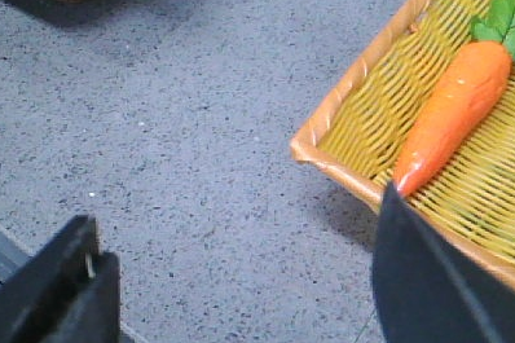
Could the gripper sweep through the whole left half of the photo and hit the toy carrot?
(A) no (B) yes
A
Would turning the camera to the left make the toy carrot drift toward the edge of the frame?
(A) no (B) yes
B
